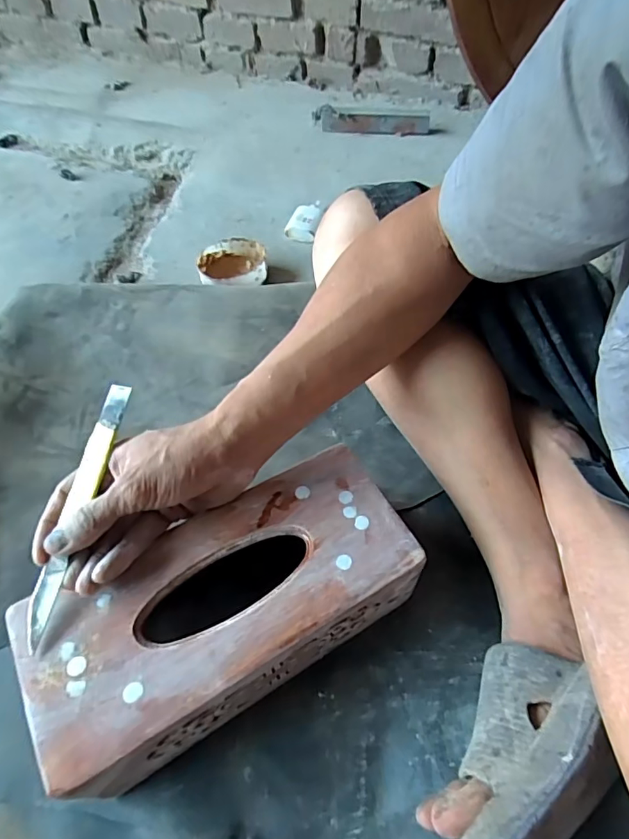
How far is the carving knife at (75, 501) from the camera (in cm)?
32.9
